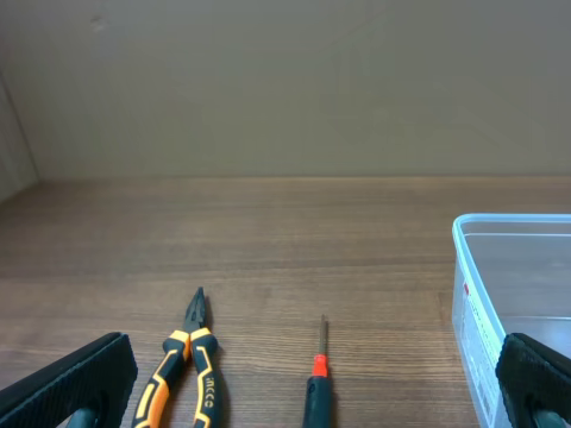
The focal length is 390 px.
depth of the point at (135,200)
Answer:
Approximately 61 cm.
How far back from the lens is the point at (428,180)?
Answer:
About 58 cm.
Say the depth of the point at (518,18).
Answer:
It's about 48 cm away.
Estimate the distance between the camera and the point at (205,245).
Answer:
47 cm or so.
